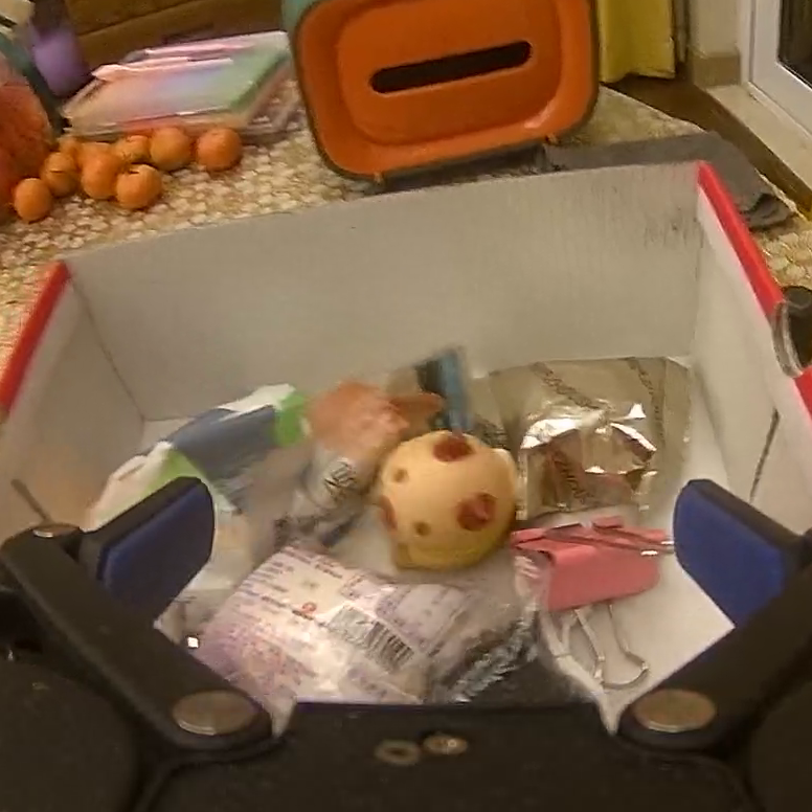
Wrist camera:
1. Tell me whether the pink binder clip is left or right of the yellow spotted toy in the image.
right
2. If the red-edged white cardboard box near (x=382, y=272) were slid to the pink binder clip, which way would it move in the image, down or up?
down
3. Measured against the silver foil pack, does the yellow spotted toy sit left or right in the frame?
left
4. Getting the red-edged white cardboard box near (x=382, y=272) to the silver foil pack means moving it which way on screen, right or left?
right
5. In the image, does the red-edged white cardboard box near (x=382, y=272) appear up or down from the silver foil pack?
up
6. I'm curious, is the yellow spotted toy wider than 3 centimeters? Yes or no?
yes
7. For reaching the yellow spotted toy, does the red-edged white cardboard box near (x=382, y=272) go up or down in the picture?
down
